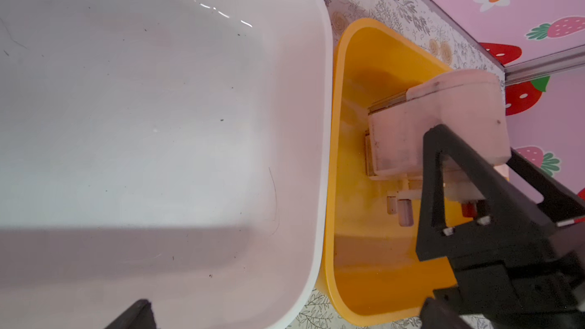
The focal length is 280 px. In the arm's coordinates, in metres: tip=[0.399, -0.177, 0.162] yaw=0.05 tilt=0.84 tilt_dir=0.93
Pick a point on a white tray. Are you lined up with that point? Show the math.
White tray: at (118, 122)
Where the gripper would land if lowered straight down: (183, 245)
Error right in the picture ≈ -0.048 m
Error up in the picture ≈ 0.084 m
Picture right, in the arm's axes = (cos(yaw), sin(yaw)) = (cos(0.05), sin(0.05)) = (0.999, 0.050)
Picture up, in the arm's axes = (-sin(yaw), cos(yaw)) = (-0.050, 0.999)
Move = error right × picture right + error up × picture up = -0.048 × (0.999, 0.050) + 0.084 × (-0.050, 0.999) = (-0.052, 0.082) m
Goal = tip + move = (0.399, -0.177) + (-0.052, 0.082) = (0.347, -0.095) m
Distance to move = √((-0.052)² + 0.082²) = 0.097 m
Lined up (within 0.02 m)? 0.097 ≥ 0.02, so no
